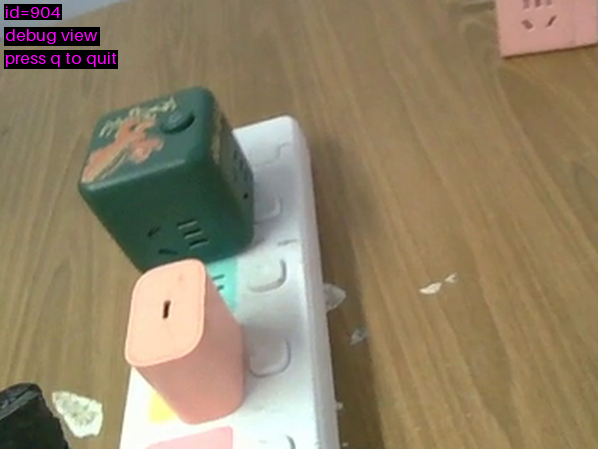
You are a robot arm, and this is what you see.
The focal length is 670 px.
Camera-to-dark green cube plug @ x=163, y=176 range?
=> About 27.3 centimetres.
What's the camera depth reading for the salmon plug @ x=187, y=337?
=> Approximately 22.6 centimetres.
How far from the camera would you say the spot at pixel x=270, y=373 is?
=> I'd say 25.7 centimetres.
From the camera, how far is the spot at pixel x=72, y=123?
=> About 49.4 centimetres.
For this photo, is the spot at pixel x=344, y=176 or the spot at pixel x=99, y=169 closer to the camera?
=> Should be the spot at pixel x=99, y=169.
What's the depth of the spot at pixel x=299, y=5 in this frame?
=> 52.3 centimetres or so.
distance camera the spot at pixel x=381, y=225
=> 33.3 centimetres.
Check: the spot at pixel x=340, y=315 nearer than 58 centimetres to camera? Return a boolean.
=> True
